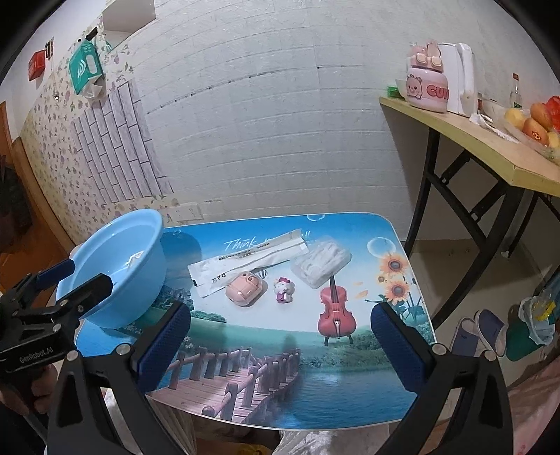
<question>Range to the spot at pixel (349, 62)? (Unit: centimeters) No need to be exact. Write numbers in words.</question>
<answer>Forty-eight centimetres</answer>
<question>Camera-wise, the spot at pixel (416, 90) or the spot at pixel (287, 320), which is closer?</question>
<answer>The spot at pixel (287, 320)</answer>
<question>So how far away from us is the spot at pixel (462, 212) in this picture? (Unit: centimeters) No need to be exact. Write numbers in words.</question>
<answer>Forty centimetres</answer>
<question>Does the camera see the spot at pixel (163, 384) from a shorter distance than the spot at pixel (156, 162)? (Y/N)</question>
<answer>Y</answer>
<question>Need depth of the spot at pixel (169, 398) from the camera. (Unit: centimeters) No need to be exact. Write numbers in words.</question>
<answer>Eighteen centimetres</answer>
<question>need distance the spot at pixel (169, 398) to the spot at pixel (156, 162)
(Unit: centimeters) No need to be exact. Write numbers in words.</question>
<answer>Ninety-three centimetres</answer>
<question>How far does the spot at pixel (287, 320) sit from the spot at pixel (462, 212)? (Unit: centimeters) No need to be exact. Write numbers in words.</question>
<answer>Fifty-two centimetres</answer>
